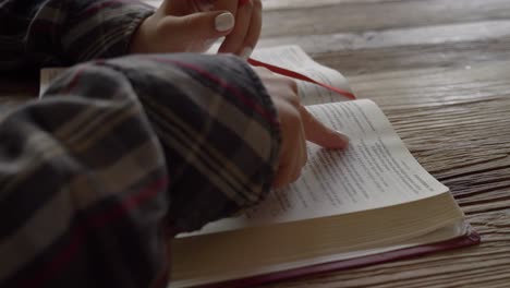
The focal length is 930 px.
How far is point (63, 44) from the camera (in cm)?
78.7
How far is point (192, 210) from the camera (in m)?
0.555
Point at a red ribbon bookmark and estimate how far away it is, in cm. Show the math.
Pixel: (300, 76)
Opposite edges: (247, 60), (355, 96)
Apparent size = √((355 − 247)² + (96 − 60)²) = 114 px
Real size ≈ 9.5 cm
Distance = focal length × real size / apparent size = 930 × 9.5 / 114 = 77.5 cm
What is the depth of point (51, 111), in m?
0.506
